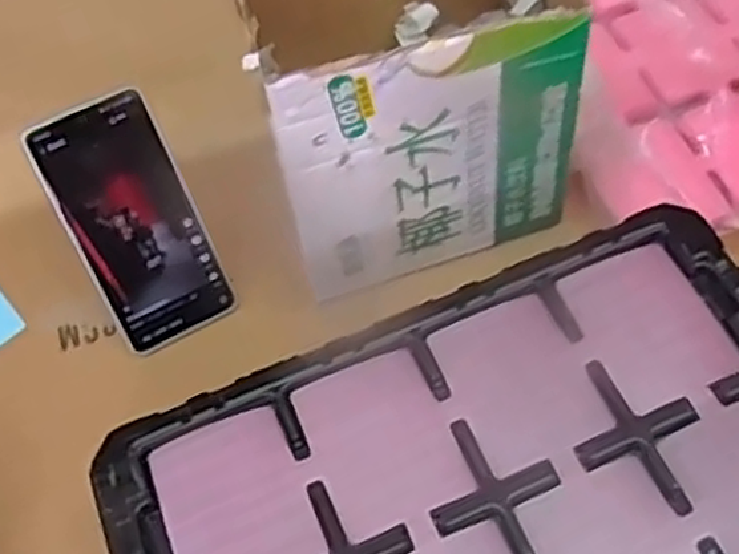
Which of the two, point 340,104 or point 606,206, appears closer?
point 340,104

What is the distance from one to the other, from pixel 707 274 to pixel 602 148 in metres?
0.12

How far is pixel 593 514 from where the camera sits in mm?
483

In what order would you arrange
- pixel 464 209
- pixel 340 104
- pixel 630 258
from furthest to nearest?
pixel 464 209, pixel 630 258, pixel 340 104

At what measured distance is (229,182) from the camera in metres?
0.64

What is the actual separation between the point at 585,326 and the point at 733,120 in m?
0.22

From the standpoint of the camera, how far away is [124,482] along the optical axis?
0.50 m

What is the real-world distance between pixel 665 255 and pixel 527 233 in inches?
4.99

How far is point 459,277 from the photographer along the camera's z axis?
0.67 m

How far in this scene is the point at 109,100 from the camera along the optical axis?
1.869ft

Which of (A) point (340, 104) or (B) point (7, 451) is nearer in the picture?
(A) point (340, 104)

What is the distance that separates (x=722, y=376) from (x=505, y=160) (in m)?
0.18

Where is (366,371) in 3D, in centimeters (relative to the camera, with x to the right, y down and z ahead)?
(-0.2, 5.2, 52.9)

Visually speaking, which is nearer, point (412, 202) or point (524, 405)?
point (524, 405)

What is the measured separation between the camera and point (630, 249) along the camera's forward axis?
55.5 centimetres

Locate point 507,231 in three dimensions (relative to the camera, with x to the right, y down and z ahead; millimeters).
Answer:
(96, -32, 656)

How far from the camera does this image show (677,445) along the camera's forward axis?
0.49 meters

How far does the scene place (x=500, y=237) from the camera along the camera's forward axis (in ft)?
2.15

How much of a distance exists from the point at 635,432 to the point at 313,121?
23.5 centimetres

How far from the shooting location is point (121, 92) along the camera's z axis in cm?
57.2

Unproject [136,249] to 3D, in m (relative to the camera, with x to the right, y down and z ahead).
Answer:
(-0.149, -0.018, 0.606)

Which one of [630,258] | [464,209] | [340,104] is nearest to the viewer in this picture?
[340,104]

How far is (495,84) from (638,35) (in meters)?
0.24
